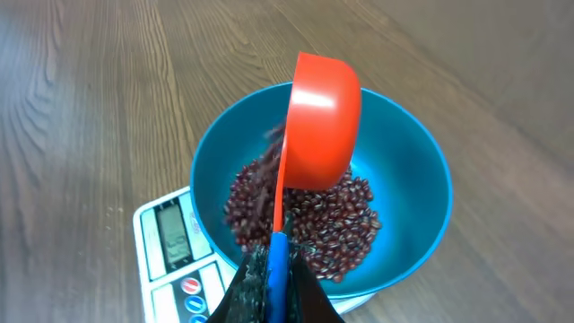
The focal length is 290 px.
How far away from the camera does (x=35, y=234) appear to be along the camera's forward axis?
0.27 meters

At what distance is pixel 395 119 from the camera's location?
22.5 centimetres

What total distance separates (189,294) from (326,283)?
10.6 centimetres

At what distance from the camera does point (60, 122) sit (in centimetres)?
36.0

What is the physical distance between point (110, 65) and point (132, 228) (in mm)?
280

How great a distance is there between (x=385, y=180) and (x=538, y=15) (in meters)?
0.25

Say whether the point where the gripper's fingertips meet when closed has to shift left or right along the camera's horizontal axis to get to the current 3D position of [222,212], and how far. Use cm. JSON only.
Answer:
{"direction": "left", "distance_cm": 4.4}

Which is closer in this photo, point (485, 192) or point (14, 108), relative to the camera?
point (485, 192)

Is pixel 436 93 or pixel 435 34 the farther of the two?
pixel 435 34

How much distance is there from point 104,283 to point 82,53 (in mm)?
376

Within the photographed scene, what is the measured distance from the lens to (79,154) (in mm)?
329

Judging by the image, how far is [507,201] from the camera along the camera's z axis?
29.0 centimetres

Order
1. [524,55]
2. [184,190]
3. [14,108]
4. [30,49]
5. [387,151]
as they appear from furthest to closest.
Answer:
[30,49] → [14,108] → [524,55] → [184,190] → [387,151]

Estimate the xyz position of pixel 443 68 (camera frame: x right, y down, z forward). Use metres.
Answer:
(0.230, -0.133, 0.420)

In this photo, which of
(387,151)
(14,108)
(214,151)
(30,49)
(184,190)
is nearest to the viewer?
(214,151)

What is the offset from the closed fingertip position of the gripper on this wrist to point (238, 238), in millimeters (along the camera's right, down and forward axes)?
(-32, 19, 105)

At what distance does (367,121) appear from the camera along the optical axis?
242 millimetres

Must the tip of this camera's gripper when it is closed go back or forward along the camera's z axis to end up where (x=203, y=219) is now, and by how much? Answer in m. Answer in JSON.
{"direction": "forward", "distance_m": 0.078}

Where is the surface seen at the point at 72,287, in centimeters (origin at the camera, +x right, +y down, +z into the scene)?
(-17.9, 10.7, 24.3)

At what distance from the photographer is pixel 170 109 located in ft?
1.22

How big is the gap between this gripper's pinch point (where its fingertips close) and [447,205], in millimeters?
120

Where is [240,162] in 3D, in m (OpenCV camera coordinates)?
(-0.037, 0.002, 0.246)

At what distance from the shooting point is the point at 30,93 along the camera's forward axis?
15.47 inches

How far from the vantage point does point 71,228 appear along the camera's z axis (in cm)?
27.5

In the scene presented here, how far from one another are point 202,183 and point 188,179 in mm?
121

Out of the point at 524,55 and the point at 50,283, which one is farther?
the point at 524,55

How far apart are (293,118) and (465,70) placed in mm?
387
